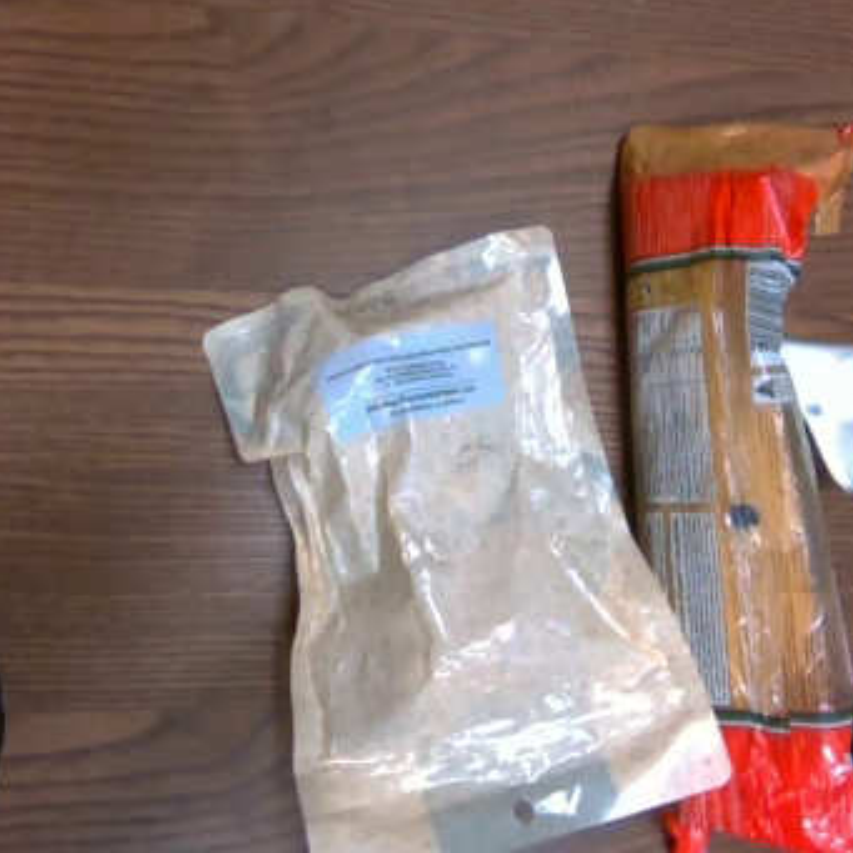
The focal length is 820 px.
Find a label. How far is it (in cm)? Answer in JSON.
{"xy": [423, 373], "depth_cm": 30.8}
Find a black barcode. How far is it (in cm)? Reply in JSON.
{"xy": [769, 273], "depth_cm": 30.9}
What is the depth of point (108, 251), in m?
0.323
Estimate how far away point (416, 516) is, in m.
0.301
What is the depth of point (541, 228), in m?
0.342
